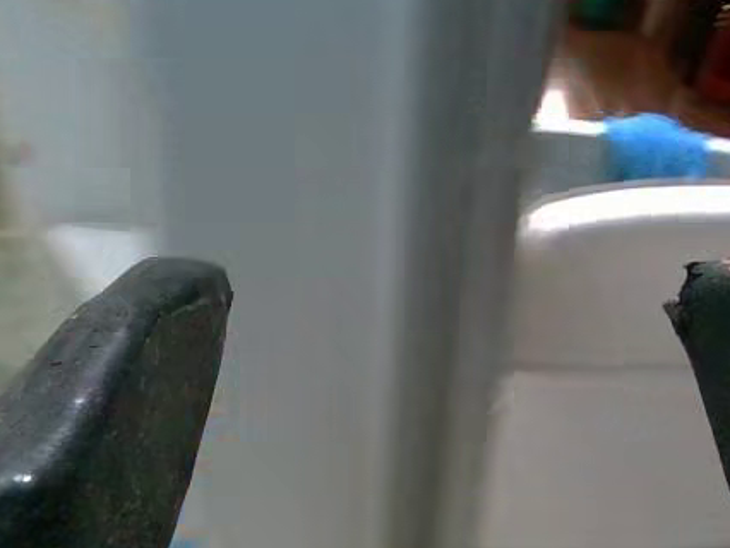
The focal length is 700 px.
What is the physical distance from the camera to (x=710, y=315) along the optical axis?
0.090 meters

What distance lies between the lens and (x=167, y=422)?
0.081 metres

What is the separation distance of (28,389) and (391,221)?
14.1 cm

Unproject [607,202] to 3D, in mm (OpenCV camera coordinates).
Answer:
(108, -32, 302)

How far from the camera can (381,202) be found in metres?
0.198

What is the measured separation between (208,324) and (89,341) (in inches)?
0.89

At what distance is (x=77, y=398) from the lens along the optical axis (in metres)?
0.066

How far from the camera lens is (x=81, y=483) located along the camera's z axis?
2.47 inches

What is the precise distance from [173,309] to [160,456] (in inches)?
0.65

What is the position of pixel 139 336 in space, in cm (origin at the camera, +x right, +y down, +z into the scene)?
(-2.4, 0.6, 7.4)

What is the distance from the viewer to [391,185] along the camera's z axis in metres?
0.194

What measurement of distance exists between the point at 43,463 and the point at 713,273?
3.26 inches

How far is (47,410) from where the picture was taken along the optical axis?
65mm

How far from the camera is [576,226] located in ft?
0.981

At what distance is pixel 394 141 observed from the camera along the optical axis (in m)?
0.187

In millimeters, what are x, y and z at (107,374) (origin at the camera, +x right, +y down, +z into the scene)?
(-25, 10, 69)
